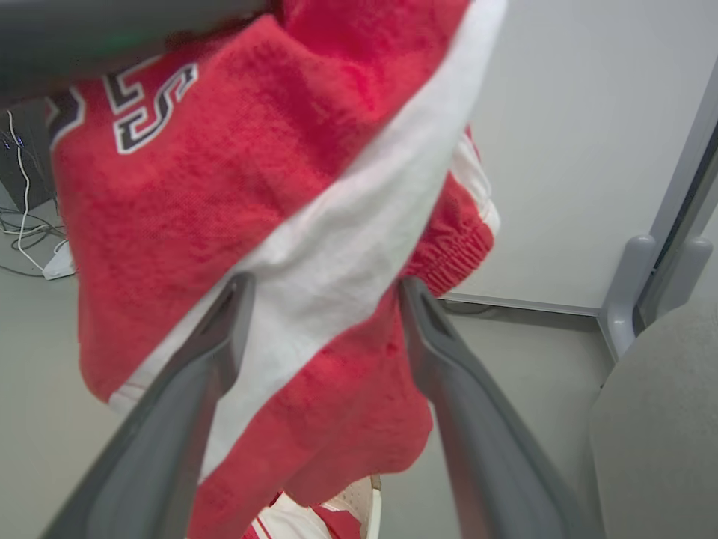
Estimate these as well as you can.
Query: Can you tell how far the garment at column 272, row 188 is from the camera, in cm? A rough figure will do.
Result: 9 centimeters
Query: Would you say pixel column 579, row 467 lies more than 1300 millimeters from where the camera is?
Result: no
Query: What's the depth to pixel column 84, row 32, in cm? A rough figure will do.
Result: 6 centimeters
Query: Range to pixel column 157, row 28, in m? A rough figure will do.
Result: 0.07 meters
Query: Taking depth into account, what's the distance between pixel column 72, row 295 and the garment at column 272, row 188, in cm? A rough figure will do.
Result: 116 centimeters
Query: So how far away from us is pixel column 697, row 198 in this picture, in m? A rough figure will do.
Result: 0.56 meters
